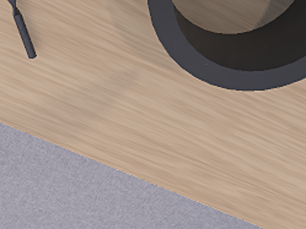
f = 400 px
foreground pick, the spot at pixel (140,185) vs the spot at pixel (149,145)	the spot at pixel (149,145)
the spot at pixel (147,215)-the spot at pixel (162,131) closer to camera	the spot at pixel (162,131)
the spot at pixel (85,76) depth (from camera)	23.4 centimeters
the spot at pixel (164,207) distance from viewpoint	142.5 centimeters
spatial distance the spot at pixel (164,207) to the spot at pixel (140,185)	12.9 centimeters
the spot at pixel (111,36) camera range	22.2 centimeters
